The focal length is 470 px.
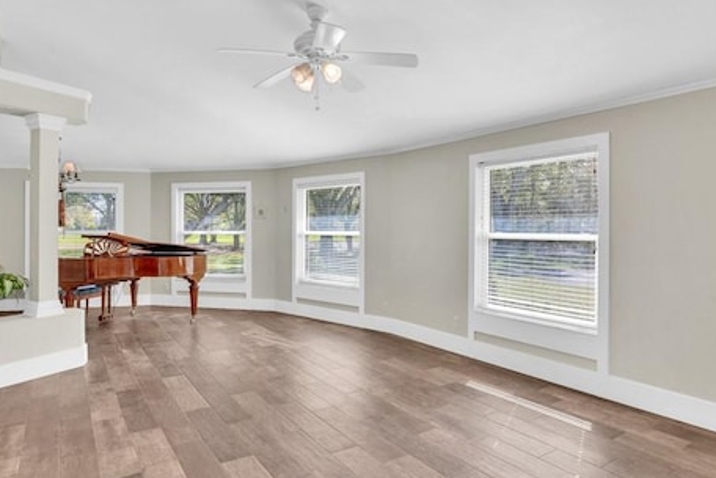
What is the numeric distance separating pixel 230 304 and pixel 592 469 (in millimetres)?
5641

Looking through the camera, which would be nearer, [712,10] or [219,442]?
[712,10]

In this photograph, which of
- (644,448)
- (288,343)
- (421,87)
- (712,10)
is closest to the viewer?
(712,10)

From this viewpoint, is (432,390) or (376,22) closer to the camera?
(376,22)

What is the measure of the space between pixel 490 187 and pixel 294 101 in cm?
203

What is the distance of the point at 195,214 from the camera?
7.40 meters

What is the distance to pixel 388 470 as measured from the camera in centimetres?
251

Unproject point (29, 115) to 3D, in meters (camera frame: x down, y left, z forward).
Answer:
(-1.02, 2.71, 3.85)

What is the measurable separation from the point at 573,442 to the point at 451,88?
8.12 feet

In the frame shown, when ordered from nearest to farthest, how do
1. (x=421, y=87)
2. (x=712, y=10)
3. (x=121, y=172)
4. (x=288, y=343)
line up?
(x=712, y=10), (x=421, y=87), (x=288, y=343), (x=121, y=172)

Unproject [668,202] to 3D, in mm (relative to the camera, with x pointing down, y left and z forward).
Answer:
(-254, -2118, 3254)

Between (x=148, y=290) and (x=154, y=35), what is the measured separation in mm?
5199

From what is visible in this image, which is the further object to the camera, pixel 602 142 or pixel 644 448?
pixel 602 142

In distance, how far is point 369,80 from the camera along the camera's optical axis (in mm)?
3626

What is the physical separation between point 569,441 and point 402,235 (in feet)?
9.70

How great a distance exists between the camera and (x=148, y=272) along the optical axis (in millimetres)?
5400

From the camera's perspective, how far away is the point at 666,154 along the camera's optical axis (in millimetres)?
3253

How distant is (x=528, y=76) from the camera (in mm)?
3124

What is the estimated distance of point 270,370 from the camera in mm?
4183

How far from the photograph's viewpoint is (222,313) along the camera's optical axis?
6.75 m

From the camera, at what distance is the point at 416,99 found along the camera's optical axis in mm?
3796

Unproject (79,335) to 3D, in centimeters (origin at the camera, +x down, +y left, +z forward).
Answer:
(85, 247, 418)

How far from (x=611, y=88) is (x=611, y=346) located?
187 centimetres
